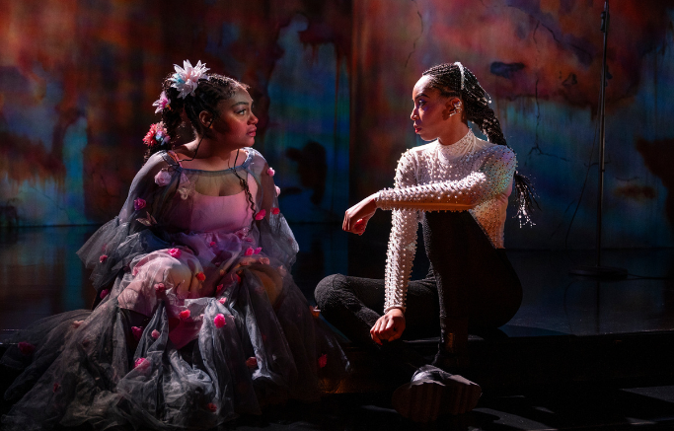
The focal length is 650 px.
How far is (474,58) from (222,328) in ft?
11.2

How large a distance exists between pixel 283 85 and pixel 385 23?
174 centimetres

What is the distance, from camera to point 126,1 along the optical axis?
20.3 ft

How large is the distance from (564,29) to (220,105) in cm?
327

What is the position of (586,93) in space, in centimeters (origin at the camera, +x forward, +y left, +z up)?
(464, -181, 89)

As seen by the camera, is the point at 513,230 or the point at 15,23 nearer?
the point at 513,230

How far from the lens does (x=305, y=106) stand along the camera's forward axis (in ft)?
22.2

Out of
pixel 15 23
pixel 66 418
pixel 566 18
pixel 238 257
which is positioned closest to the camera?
pixel 66 418

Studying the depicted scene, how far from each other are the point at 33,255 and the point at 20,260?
25 centimetres

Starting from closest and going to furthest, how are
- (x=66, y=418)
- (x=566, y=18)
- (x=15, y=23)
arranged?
(x=66, y=418)
(x=566, y=18)
(x=15, y=23)

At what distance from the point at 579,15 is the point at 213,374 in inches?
155

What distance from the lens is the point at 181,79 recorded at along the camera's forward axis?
2191mm

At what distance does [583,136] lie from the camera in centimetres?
467

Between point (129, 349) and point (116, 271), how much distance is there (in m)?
0.27

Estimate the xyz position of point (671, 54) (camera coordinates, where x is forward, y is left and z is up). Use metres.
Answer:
(4.72, -2.48, 1.19)

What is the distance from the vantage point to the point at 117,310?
6.32 ft

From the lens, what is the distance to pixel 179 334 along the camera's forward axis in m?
1.93

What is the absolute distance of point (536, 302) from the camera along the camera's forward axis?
282cm

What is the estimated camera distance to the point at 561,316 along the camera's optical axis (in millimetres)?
2522

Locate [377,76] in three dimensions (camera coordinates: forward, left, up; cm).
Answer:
(542, -34, 117)

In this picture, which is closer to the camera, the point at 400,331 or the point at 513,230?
the point at 400,331

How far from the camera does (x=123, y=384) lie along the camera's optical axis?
176 centimetres

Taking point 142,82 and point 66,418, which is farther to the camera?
point 142,82
